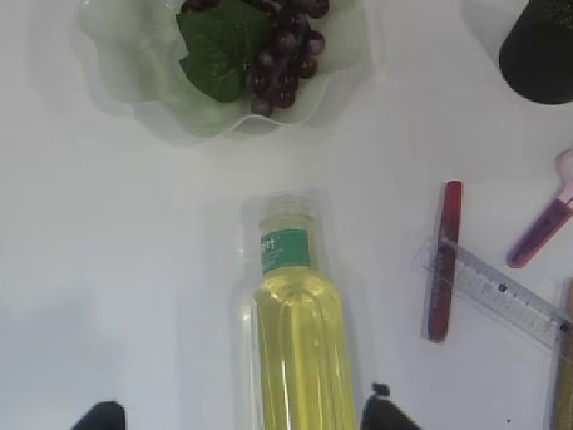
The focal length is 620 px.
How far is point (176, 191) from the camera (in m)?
0.493
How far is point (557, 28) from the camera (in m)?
0.454
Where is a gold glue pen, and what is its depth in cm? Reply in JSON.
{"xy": [569, 364], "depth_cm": 44.2}
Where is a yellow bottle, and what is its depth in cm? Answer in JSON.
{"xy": [300, 364], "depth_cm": 39.5}
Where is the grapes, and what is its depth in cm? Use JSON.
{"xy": [268, 58], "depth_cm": 47.7}
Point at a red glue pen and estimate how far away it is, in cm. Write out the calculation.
Location: (443, 261)
Endpoints: (435, 341), (452, 180)
Apparent span = sqrt((452 - 435)^2 + (341 - 180)^2) = 162 px
True span: about 13.0 cm
Distance = focal length * true span / apparent span = 620 * 13.0 / 162 = 49.8 cm
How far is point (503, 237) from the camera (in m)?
0.481
